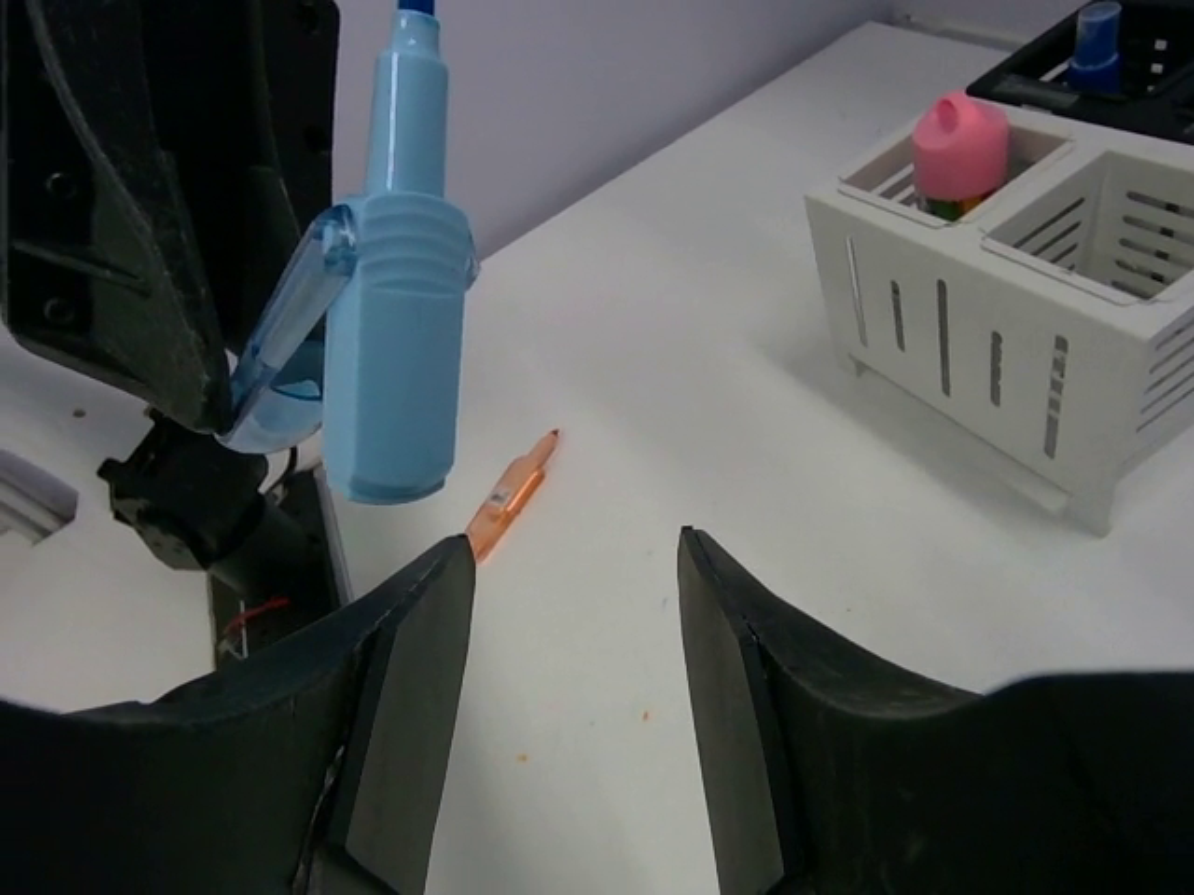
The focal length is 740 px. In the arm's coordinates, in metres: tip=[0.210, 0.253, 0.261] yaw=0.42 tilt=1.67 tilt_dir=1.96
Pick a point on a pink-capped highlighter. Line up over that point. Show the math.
Pink-capped highlighter: pixel (956, 146)
Spot straight below the gripper: (787, 886)
Error right in the image ≈ 0.156 m
Error up in the image ≈ 0.252 m
Image right, in the arm's axes = (cos(yaw), sin(yaw)) = (cos(0.42), sin(0.42)) = (0.913, 0.408)
Image up, in the arm's axes = (-sin(yaw), cos(yaw)) = (-0.408, 0.913)
Move = error right * image right + error up * image up = 0.156 * (0.913, 0.408) + 0.252 * (-0.408, 0.913) = (0.040, 0.294) m
New position = tip + move = (0.210, 0.253) + (0.040, 0.294) = (0.250, 0.547) m
Distance to move = sqrt(0.040^2 + 0.294^2) = 0.297 m
Lined up before the move (within 0.02 m)? 0.297 >= 0.02, so no
